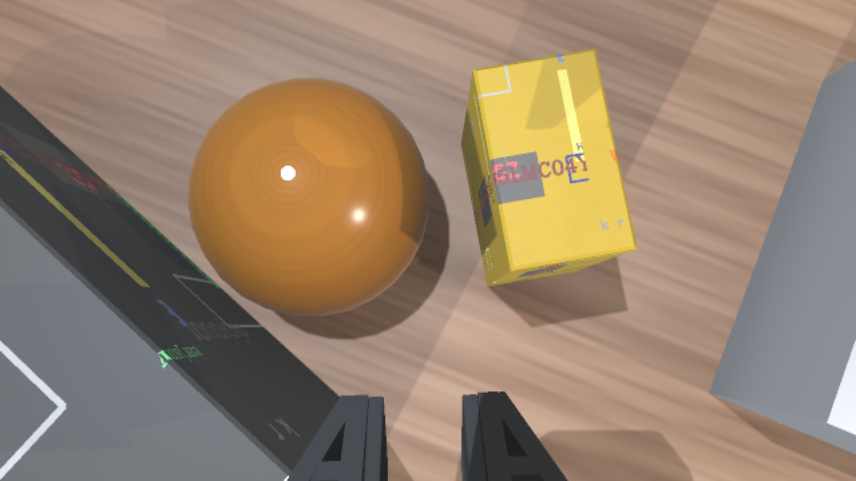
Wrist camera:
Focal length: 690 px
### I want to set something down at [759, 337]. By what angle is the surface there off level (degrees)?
~90°.

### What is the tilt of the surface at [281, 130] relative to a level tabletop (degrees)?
~23°.

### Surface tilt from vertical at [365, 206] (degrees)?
~53°.

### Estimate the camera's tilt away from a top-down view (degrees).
~7°.

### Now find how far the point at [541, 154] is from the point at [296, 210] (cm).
~5.9 cm.

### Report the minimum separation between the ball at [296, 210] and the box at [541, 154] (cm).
~1.4 cm.

